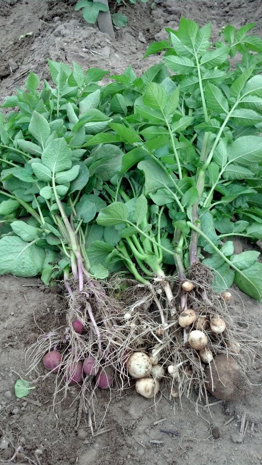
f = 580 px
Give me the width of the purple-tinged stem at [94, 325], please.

7 millimeters

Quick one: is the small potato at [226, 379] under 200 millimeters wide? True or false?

True

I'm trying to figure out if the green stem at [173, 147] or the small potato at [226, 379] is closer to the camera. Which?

The small potato

